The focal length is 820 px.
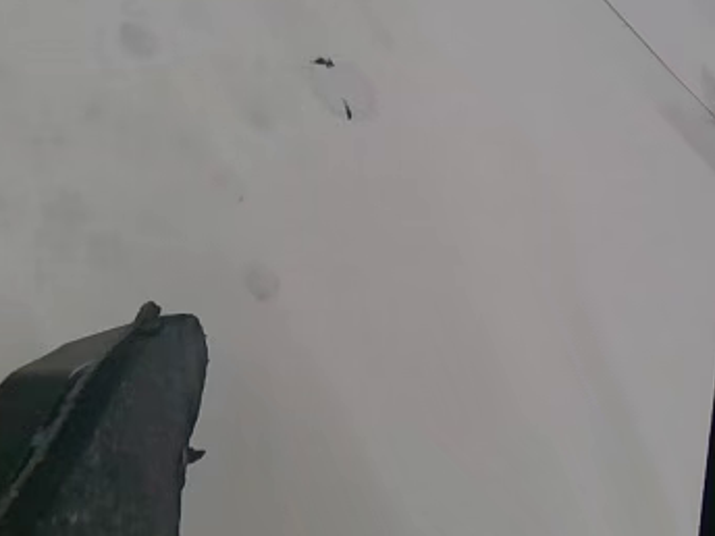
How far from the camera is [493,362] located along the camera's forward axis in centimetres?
16.8

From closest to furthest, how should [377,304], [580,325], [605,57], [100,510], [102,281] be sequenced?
[100,510] → [102,281] → [377,304] → [580,325] → [605,57]

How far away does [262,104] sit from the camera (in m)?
0.156

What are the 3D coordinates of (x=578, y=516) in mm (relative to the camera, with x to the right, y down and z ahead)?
(46, 51, 167)

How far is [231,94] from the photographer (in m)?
0.153

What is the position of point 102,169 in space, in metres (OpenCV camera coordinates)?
(-0.040, -0.015, 0.131)

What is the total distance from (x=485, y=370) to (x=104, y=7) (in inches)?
3.85

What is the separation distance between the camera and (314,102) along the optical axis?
0.164 metres

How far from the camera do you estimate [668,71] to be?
0.904 feet

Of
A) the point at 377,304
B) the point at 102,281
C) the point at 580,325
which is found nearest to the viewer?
the point at 102,281

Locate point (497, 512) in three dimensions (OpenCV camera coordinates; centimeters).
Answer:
(2.6, 4.6, 15.3)

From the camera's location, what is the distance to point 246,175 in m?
0.148

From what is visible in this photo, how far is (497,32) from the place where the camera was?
8.45 inches

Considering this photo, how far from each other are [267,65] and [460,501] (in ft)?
0.296

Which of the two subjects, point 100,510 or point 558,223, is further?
point 558,223

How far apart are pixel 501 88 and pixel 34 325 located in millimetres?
133

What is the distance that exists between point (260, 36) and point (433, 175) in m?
0.046

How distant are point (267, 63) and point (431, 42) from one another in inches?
2.01

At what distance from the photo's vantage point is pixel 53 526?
61mm

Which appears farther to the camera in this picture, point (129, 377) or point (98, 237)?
point (98, 237)

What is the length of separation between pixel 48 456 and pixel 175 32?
0.338 ft

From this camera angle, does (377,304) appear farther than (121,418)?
Yes

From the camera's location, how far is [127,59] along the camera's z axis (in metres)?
0.142
